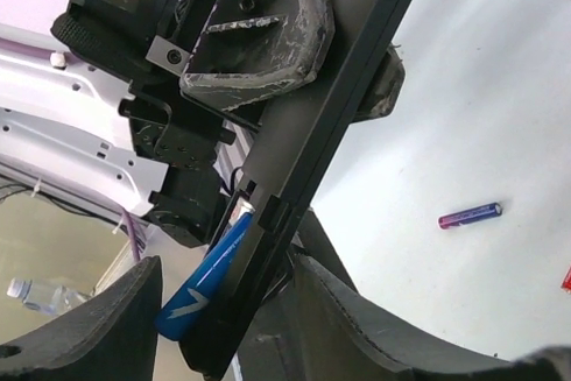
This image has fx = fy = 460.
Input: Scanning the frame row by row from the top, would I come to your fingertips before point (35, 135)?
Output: No.
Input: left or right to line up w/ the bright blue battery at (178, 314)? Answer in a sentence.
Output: To reach the bright blue battery at (178, 314), the hand has to go left.
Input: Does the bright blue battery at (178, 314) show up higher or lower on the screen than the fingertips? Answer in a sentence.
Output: In the picture, the bright blue battery at (178, 314) appears lower than the fingertips.
